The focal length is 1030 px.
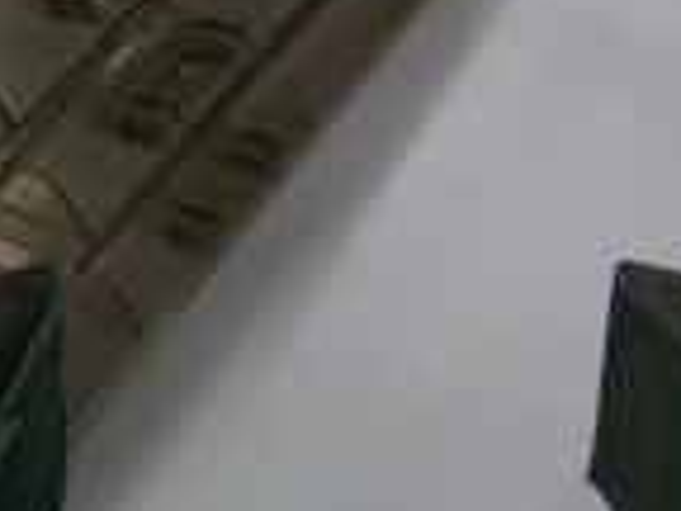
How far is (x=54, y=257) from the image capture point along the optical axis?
20.7 cm

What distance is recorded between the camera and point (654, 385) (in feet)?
0.312

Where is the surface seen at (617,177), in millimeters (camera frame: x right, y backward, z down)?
(64, -248, -18)

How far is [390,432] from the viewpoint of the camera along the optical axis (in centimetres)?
21.6

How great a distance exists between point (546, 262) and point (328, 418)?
6.1 cm

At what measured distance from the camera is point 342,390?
22.4 centimetres

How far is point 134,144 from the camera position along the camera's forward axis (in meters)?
0.217

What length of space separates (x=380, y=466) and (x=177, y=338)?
0.197 ft

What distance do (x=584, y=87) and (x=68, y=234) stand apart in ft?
0.448

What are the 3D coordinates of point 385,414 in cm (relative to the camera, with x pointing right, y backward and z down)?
(0.9, -21.9, 3.4)

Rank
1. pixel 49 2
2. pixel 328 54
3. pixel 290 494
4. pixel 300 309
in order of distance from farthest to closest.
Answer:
pixel 328 54
pixel 300 309
pixel 290 494
pixel 49 2

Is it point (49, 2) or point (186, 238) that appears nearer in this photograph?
point (49, 2)

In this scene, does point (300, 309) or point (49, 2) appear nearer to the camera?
point (49, 2)

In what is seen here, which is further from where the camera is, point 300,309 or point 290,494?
point 300,309

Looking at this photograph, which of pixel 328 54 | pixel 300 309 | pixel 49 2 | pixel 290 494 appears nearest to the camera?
pixel 49 2

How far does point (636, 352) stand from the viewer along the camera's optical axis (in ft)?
0.322

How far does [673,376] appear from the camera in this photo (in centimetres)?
9.2

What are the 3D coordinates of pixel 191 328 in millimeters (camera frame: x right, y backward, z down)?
(-36, -242, 18)

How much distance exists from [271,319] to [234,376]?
0.66 inches

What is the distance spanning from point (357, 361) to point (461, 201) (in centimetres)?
5.0

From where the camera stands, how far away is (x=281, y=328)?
0.238 metres

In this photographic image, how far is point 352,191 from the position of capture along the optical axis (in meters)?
0.260

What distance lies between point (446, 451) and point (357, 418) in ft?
0.068
